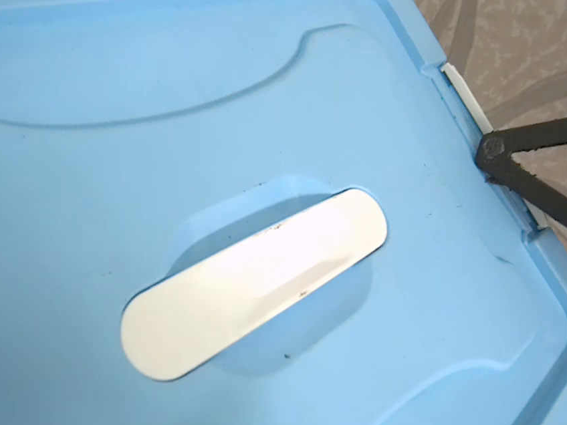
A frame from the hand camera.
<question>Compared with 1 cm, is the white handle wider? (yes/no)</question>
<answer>Yes.</answer>
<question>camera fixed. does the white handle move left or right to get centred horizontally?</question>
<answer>Right.</answer>
